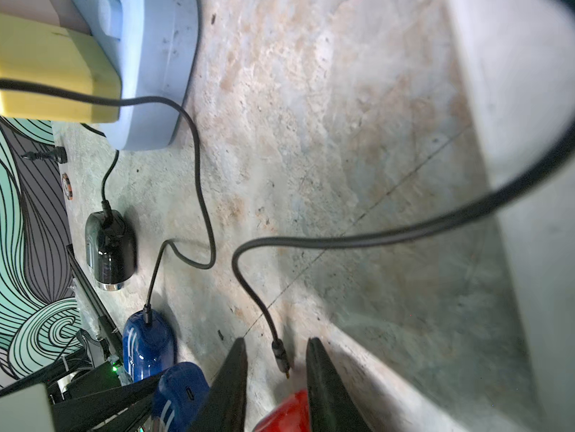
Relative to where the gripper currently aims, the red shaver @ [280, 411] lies 0.3 centimeters to the right and 3.1 centimeters down.
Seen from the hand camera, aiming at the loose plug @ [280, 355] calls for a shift down.
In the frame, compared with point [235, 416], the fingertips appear higher.
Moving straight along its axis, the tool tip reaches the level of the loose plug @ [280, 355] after 1.7 centimeters.
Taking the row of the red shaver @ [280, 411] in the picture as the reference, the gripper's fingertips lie above it.
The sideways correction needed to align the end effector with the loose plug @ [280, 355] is 0.4 centimeters to the right.
